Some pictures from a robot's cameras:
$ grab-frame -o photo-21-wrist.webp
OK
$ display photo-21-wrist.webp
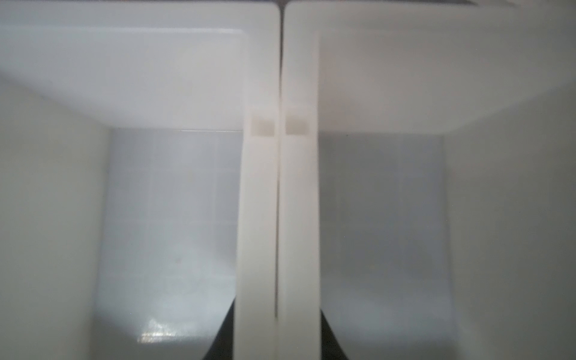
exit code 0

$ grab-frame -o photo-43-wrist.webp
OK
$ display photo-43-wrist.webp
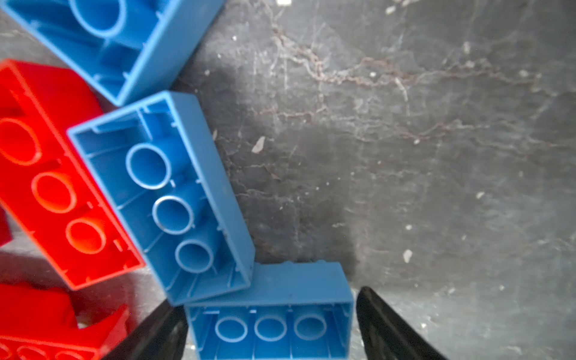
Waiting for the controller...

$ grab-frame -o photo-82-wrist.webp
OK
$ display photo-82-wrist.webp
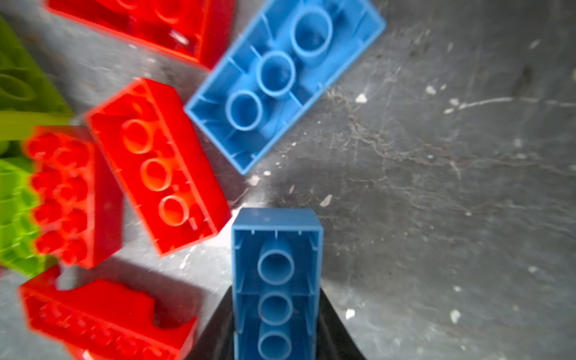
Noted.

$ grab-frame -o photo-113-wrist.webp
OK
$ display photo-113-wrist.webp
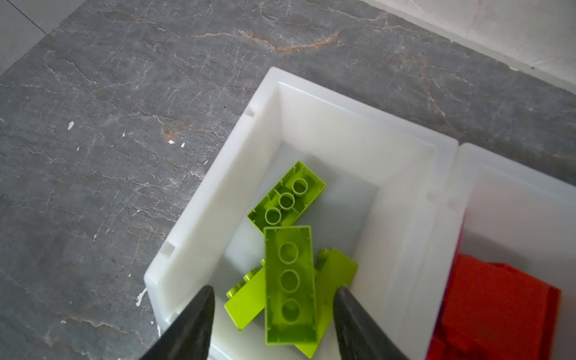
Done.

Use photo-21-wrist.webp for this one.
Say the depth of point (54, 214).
114 mm
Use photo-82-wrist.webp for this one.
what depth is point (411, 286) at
101 mm
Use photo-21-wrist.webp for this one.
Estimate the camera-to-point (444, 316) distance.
133 mm
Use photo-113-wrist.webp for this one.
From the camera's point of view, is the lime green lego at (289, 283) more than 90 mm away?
yes
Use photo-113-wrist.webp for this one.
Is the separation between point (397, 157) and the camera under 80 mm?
no
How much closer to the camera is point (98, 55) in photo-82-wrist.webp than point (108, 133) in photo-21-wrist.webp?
42 mm
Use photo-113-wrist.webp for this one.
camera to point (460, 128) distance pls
196 mm
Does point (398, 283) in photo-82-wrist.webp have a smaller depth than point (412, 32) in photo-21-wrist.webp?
no
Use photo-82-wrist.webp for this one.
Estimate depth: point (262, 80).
71 mm
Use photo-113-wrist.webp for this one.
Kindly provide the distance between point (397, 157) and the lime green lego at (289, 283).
105 mm
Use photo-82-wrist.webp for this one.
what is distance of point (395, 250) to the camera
98 mm
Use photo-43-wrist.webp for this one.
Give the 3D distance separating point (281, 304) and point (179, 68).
85 mm
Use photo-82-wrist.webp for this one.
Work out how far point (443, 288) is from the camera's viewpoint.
99 mm
